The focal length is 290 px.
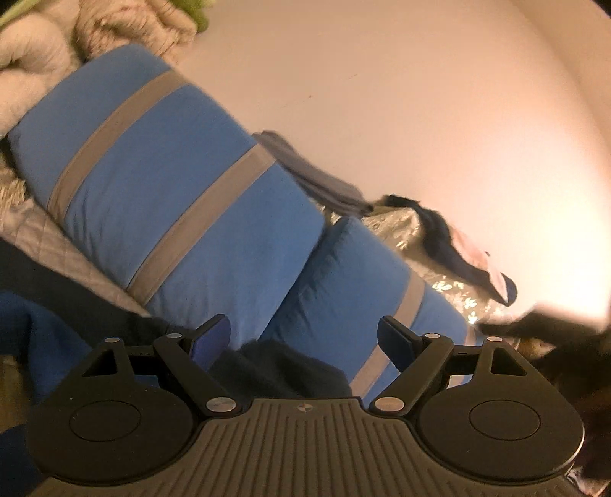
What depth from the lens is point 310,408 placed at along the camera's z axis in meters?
0.060

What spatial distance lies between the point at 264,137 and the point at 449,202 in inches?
23.04

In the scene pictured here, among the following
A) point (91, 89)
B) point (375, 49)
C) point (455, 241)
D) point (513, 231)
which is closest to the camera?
point (91, 89)

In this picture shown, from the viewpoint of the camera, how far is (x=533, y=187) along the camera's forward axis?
794 mm

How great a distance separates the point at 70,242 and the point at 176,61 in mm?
615

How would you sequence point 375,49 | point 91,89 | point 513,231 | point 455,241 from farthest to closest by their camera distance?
point 513,231 → point 375,49 → point 455,241 → point 91,89

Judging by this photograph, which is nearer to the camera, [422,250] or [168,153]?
[168,153]

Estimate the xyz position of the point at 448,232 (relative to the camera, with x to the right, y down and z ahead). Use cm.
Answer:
(32.3, -5.9, 57.9)

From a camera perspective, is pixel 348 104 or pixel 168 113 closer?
pixel 168 113

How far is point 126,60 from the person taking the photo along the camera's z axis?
324 millimetres

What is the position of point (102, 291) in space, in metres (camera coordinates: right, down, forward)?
(-0.290, 0.047, 0.331)

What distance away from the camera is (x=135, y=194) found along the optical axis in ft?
1.123

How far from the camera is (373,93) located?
717mm

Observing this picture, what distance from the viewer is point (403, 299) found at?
1.626ft

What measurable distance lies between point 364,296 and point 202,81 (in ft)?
2.383

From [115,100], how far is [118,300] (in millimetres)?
308

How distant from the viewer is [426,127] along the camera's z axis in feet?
2.446

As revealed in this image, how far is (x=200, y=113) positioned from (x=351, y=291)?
15.00 inches

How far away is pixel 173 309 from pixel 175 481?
15.12 inches

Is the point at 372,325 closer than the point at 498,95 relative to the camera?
Yes

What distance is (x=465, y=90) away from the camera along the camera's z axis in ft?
2.386

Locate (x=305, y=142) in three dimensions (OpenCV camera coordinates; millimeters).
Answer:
(3, -317, 728)

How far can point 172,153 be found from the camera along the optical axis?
1.187 feet
